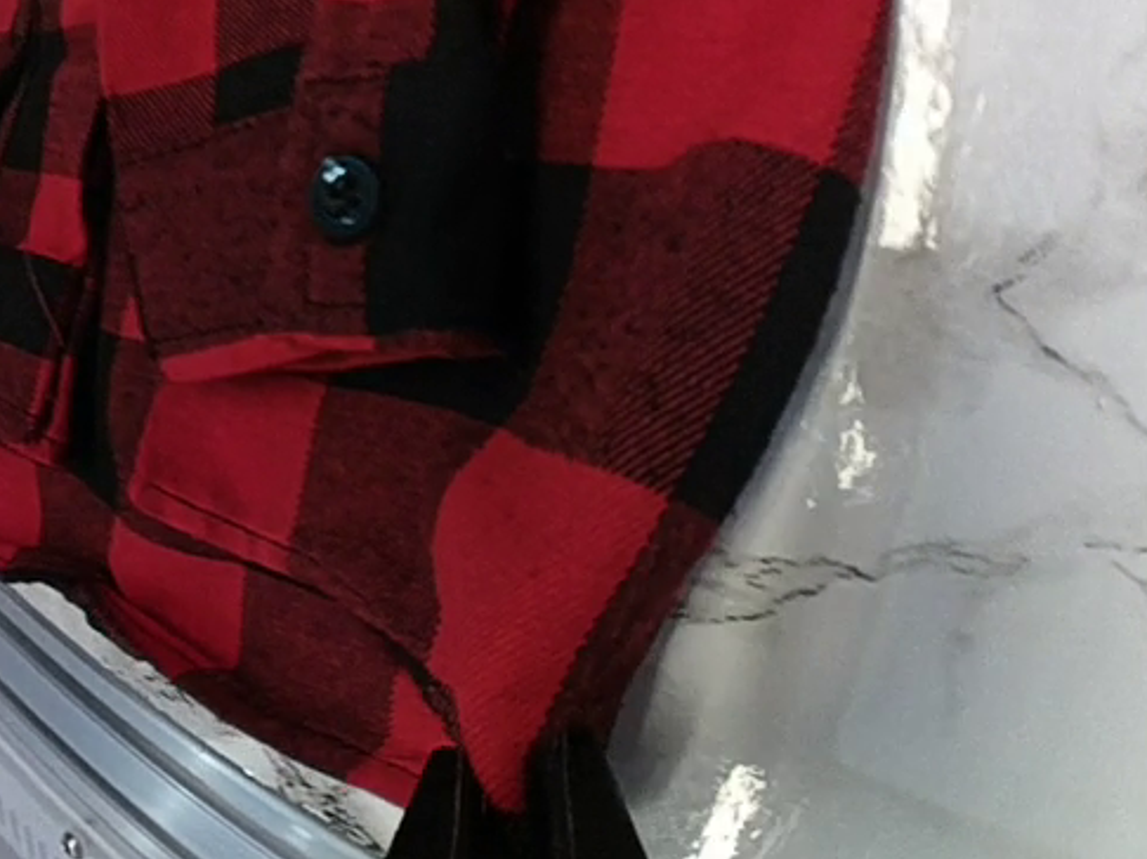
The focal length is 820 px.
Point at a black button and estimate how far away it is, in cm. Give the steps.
Pixel: (348, 189)
Opposite edges: (345, 156), (345, 241)
Span in the image = 241 - 156 = 85 px
Physical span ≈ 1.2 cm
Distance = focal length × physical span / span in the image = 820 × 1.2 / 85 = 11.6 cm
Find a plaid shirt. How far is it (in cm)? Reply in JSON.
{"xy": [348, 300], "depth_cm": 11.0}
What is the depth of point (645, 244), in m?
0.10
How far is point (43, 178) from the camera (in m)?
0.17
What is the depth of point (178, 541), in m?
0.15
